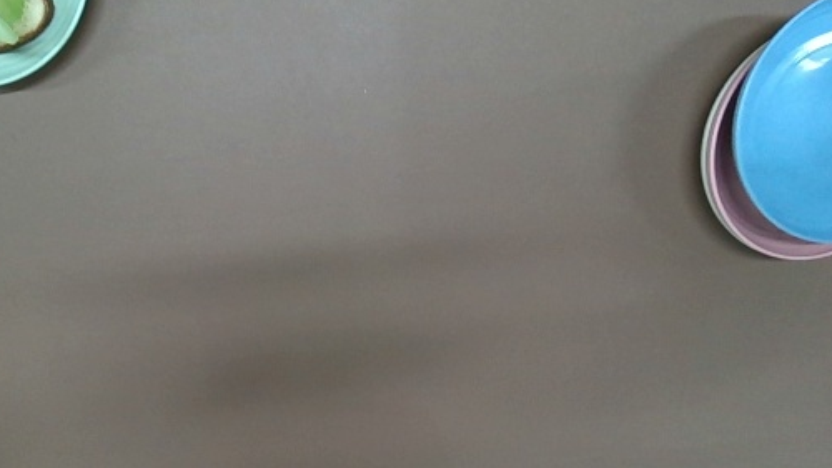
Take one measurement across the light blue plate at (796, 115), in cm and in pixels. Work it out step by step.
Actual size: about 18.1 cm
Opposite edges: (795, 17), (795, 235)
Apparent size = 235 - 17 = 218 px
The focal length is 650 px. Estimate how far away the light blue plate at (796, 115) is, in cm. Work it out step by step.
Distance from the camera = focal length * actual size / apparent size = 650 * 18.1 / 218 = 54.0 cm
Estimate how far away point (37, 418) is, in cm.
59.5
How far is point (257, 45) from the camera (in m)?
0.520
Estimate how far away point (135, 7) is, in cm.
50.9
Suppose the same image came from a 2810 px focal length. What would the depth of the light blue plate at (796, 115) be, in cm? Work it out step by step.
Distance from the camera = focal length * actual size / apparent size = 2810 * 18.1 / 218 = 233.3 cm
